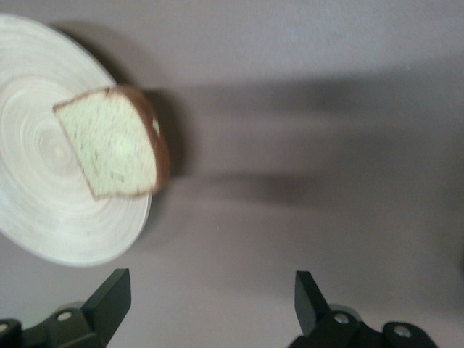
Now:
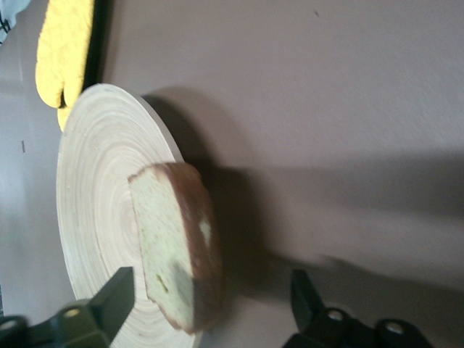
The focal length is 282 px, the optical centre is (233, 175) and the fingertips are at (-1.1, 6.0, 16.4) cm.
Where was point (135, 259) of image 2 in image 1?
[67, 179]
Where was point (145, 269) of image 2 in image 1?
[89, 177]
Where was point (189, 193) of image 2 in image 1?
[141, 105]
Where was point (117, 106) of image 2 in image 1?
[22, 39]
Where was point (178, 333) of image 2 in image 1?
[136, 203]
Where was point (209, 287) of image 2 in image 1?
[163, 160]
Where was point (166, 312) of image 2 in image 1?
[125, 193]
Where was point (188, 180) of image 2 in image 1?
[137, 96]
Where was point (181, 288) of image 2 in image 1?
[143, 166]
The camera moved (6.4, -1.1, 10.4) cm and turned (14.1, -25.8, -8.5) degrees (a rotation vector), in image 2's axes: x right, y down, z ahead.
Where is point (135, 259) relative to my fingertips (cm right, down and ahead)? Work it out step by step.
Match in image 1: (67, 179)
Lens distortion: small
Corrected for the turn = (67, 179) rotated by (-14.1, 25.8, 8.5) degrees = (204, 232)
Parallax in x = 204 - 135 = 69 px
Pixels from centre = 204 - 233 = -29 px
Depth = (focal length × move right - pixels from centre × move ahead) / parallax = (282 × 6.4 - (-29) × 10.4) / 69 = (1804.8 - (-301.6)) / 69 = 2106.4 / 69 = 30.5 cm
Right of the camera ≈ -10.7 cm
Down from the camera ≈ 9.2 cm
Offset = (right, down, depth) - fingertips = (-10.7, 9.2, 30.5) - (-1.1, 6.0, 16.4) = (-9.6, 3.2, 14.1) cm
Between the fingers? no
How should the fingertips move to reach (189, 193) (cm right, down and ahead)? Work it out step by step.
Match in image 1: (141, 105)
Lens distortion: small
Corrected for the turn = (141, 105) rotated by (-14.1, 25.8, 8.5) degrees = (278, 175)
Parallax in x = 278 - 189 = 89 px
Pixels from centre = 278 - 233 = 45 px
Depth = (focal length × move right - pixels from centre × move ahead) / parallax = (282 × 6.4 - 45 × 10.4) / 89 = (1804.8 - 468) / 89 = 1336.8 / 89 = 15.0 cm
Right of the camera = (x - centre x) × depth / focal length = (189 - 233) × 15.0 / 282 = -2.3 cm
Down from the camera = (y - centre y) × depth / focal length = (193 - 175) × 15.0 / 282 = 1.0 cm
Offset = (right, down, depth) - fingertips = (-2.3, 1.0, 15.0) - (-1.1, 6.0, 16.4) = (-1.2, -5.0, -1.4) cm
Between the fingers? no
